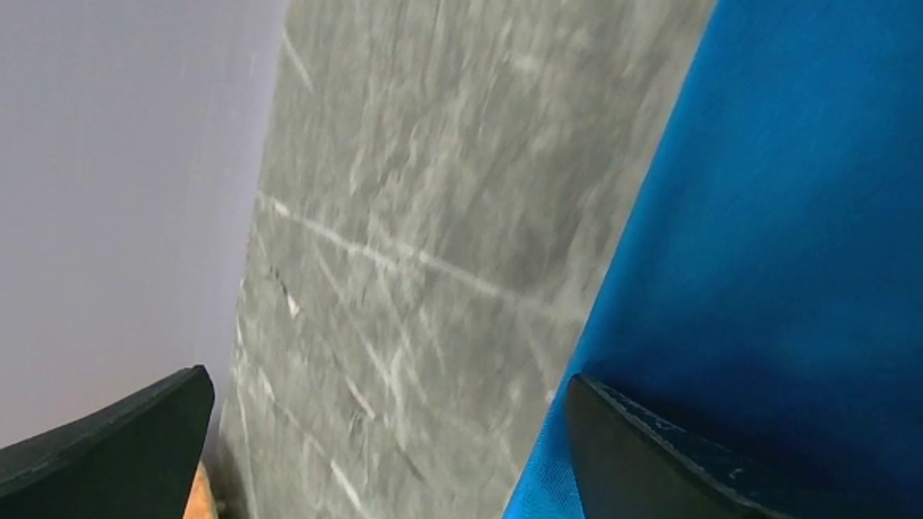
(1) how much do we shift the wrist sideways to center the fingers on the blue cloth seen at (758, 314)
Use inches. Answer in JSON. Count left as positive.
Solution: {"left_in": -2.7}
